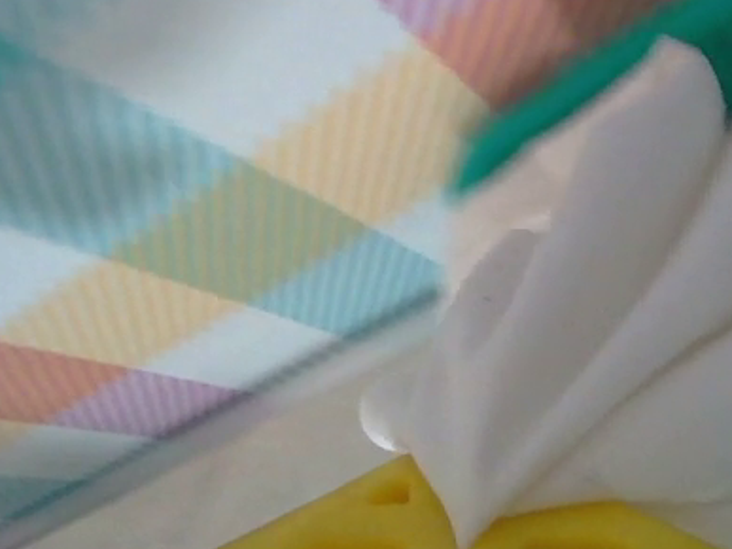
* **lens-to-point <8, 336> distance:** 38.6 centimetres
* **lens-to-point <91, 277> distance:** 35.5 centimetres
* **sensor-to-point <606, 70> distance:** 27.4 centimetres
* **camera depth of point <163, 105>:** 26.9 centimetres
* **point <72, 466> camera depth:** 56.5 centimetres
